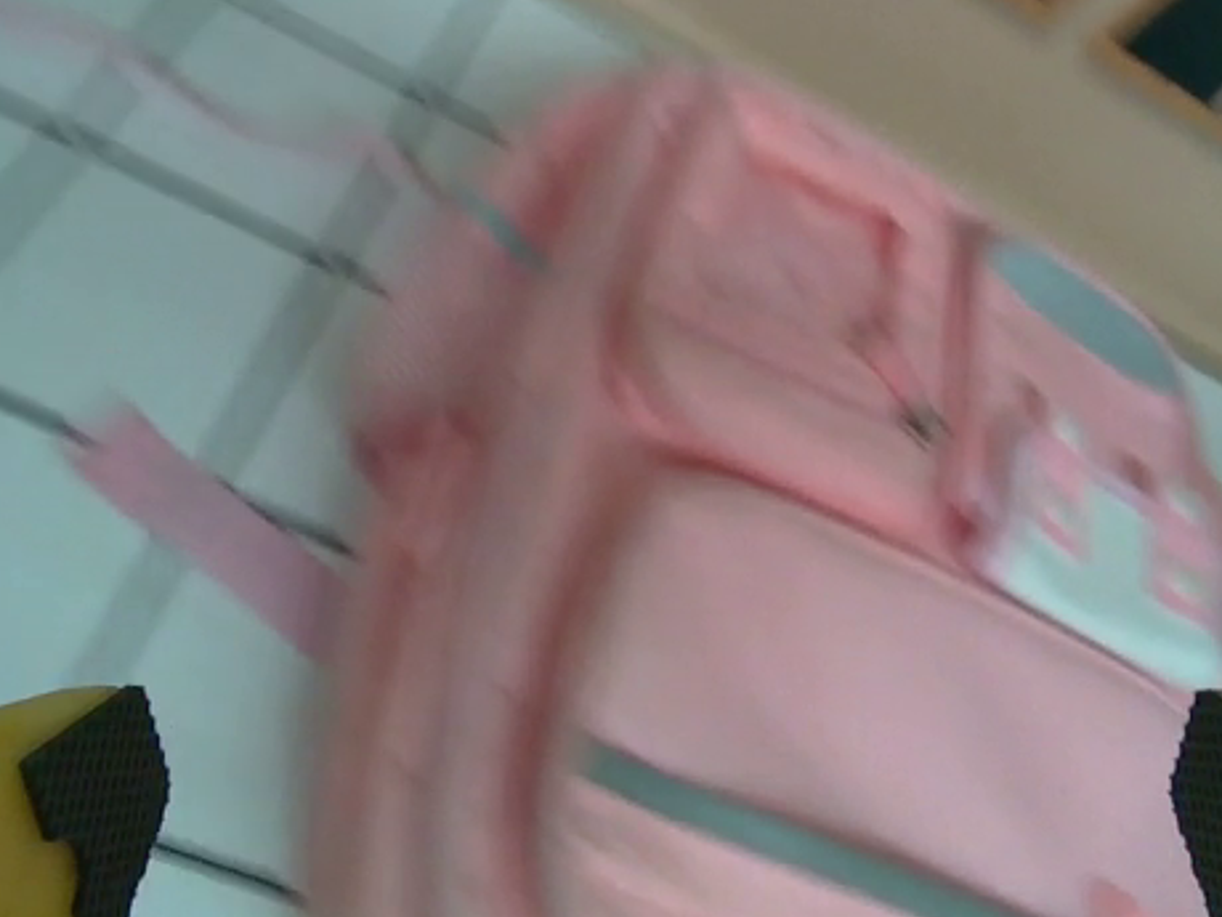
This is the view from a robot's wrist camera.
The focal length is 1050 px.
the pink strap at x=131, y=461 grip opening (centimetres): 2.2
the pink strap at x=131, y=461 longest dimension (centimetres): 9.4
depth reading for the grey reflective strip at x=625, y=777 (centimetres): 24.5
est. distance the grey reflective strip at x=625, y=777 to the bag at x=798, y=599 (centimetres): 7.2
